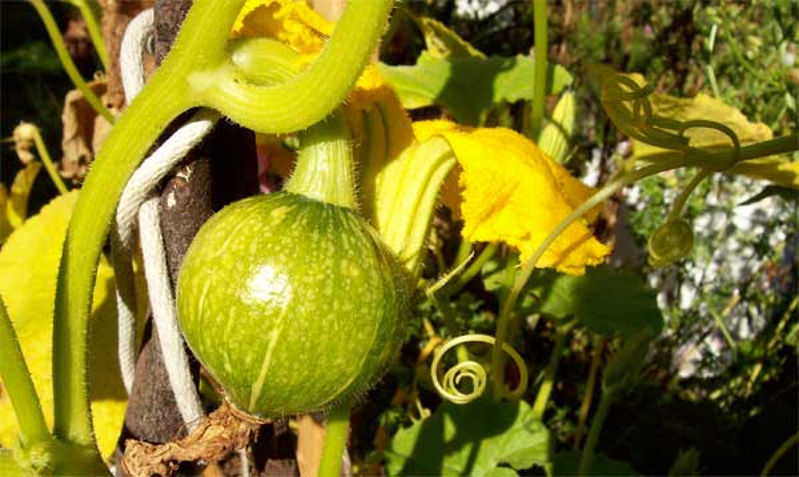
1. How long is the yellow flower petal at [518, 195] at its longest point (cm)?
8.5
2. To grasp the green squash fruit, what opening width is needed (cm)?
7.9
